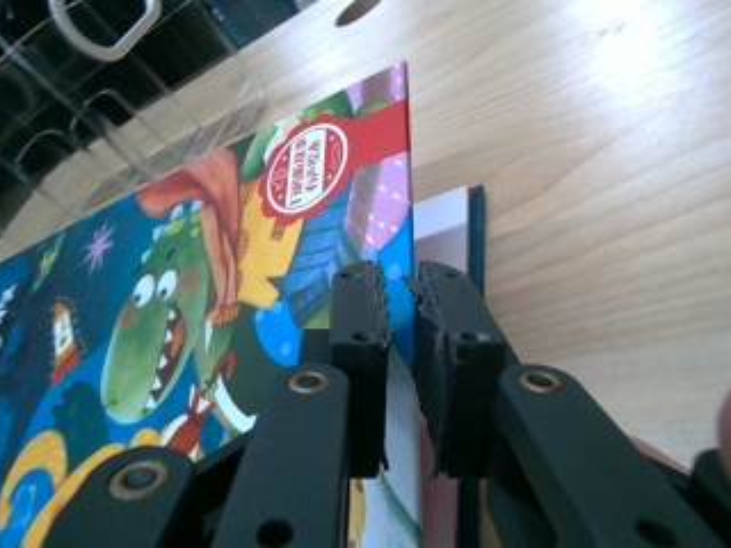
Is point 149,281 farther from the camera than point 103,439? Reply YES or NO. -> YES
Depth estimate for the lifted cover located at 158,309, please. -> 7.3 inches
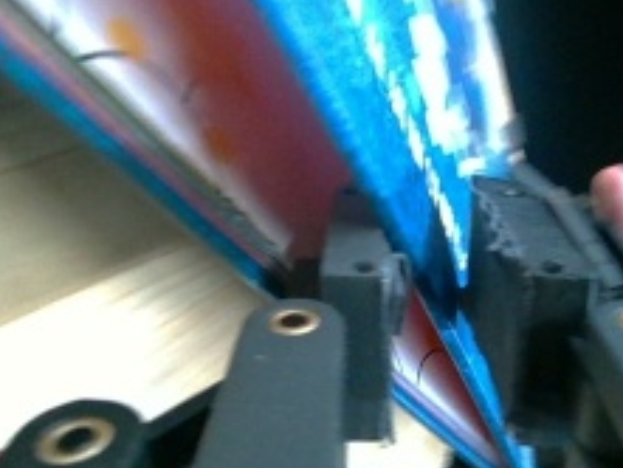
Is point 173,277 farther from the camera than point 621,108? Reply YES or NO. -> NO
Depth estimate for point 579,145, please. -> 43.2 inches
